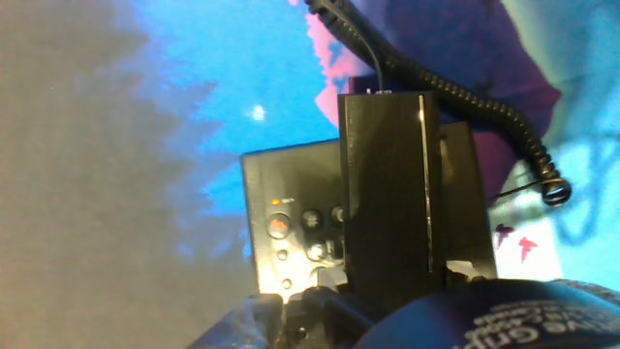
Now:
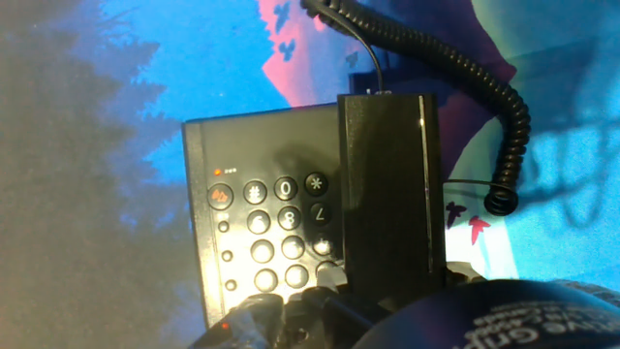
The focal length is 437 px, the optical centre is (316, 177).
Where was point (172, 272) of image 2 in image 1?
[228, 303]
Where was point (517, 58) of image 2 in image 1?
[563, 82]
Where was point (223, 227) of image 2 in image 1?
[282, 255]
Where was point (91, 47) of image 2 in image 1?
[153, 88]
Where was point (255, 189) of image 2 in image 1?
[312, 218]
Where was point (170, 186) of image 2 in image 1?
[229, 217]
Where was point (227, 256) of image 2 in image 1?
[286, 284]
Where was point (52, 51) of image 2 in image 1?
[116, 92]
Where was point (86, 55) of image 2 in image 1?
[149, 95]
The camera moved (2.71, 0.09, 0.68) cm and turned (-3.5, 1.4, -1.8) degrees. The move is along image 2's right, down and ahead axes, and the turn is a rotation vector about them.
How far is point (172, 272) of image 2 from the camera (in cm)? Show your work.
In image 1: (228, 303)
Lens distortion: small
Corrected for the turn = (228, 303) rotated by (3.5, -1.4, 1.8) degrees = (215, 272)
Parallax in x = 215 − 172 = 43 px
Pixels from centre = 215 − 316 = -101 px
Depth = (focal length × move right − pixels from centre × move ahead) / parallax = (437 × 2.71 − (-101) × 0.68) / 43 = (1184.27 − (-68.68)) / 43 = 1252.95 / 43 = 29.1 cm
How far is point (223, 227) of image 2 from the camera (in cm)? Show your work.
In image 1: (282, 255)
Lens distortion: small
Corrected for the turn = (282, 255) rotated by (3.5, -1.4, 1.8) degrees = (270, 227)
Parallax in x = 270 − 223 = 47 px
Pixels from centre = 270 − 316 = -46 px
Depth = (focal length × move right − pixels from centre × move ahead) / parallax = (437 × 2.71 − (-46) × 0.68) / 47 = (1184.27 − (-31.28)) / 47 = 1215.55 / 47 = 25.9 cm
